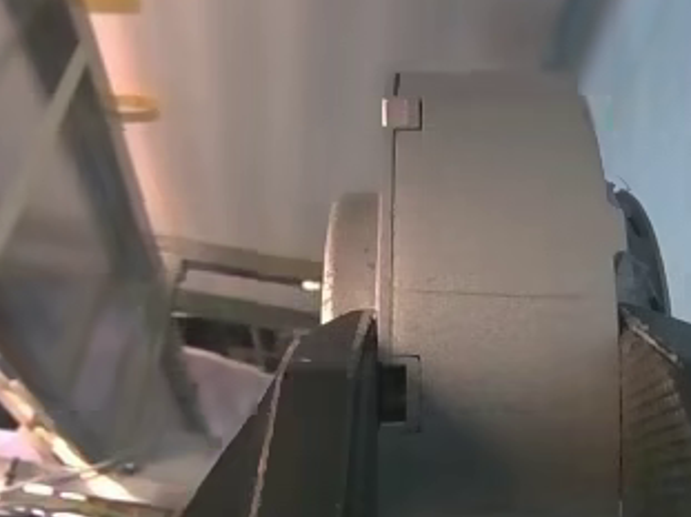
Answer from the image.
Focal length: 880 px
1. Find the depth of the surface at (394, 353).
9.0 cm.
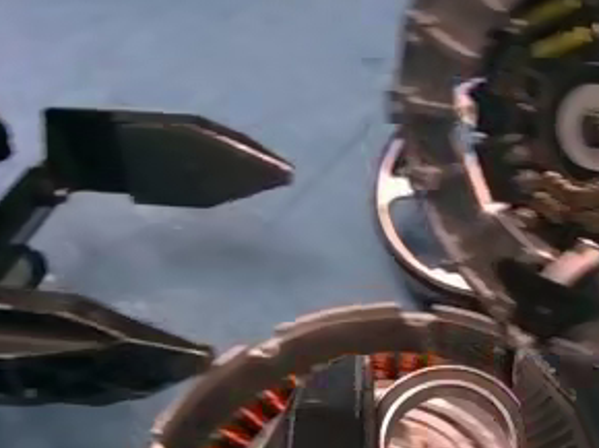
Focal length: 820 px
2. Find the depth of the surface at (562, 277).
15.8 cm.
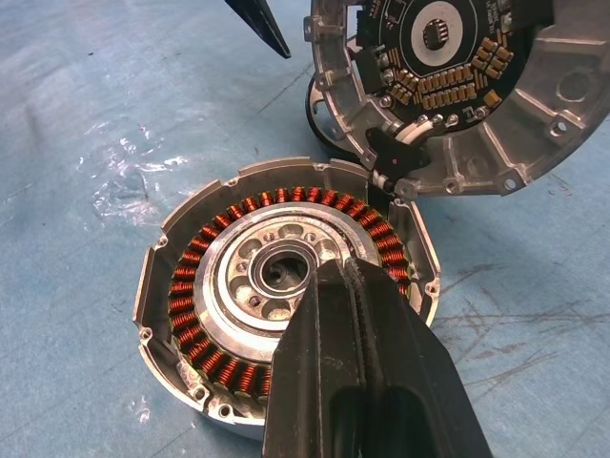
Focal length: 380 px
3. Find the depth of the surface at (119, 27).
35.9 cm.
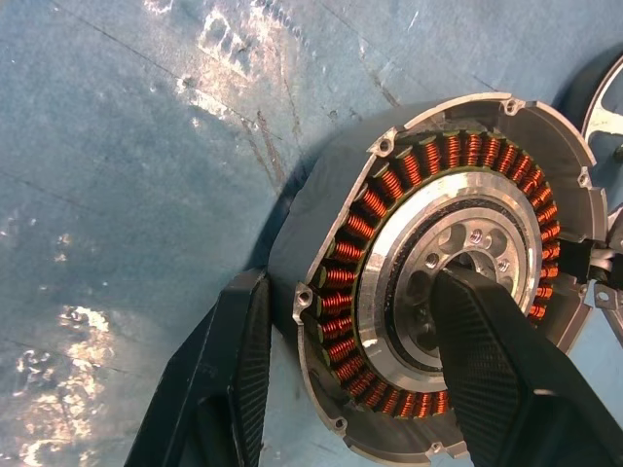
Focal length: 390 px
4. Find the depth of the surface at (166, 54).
8.6 cm.
